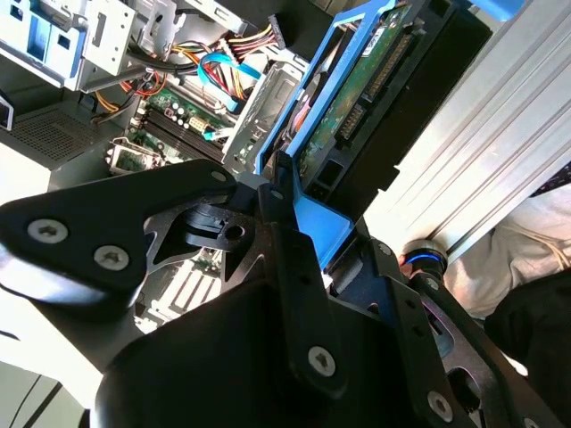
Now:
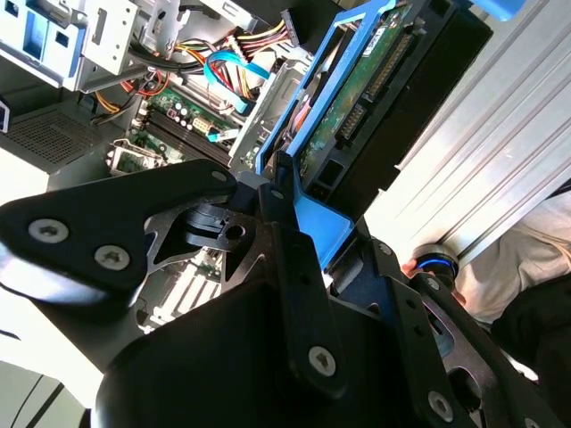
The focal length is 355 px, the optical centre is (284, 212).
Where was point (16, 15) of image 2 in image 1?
[21, 19]
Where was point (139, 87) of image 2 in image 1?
[138, 88]
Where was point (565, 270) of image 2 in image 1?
[555, 268]
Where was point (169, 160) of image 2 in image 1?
[166, 158]
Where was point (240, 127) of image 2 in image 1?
[234, 125]
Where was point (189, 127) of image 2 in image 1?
[186, 125]
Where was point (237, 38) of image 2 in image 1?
[229, 41]
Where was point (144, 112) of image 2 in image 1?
[143, 112]
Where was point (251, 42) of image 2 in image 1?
[241, 44]
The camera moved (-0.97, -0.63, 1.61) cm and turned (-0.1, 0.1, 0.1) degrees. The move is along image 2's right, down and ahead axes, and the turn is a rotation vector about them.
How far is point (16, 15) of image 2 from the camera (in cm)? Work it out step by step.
In image 1: (21, 19)
Lens distortion: small
With the camera's turn undone = (21, 19) rotated by (0.1, -0.1, -0.1) degrees = (19, 18)
Parallax in x = 19 - 16 = 3 px, too small to triangulate
Depth ~ 28.1 cm
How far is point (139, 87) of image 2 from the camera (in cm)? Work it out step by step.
In image 1: (138, 88)
Lens distortion: small
With the camera's turn undone = (138, 88) rotated by (0.1, -0.1, -0.1) degrees = (137, 87)
Parallax in x = 137 - 139 = -2 px, too small to triangulate
Depth ~ 43.2 cm
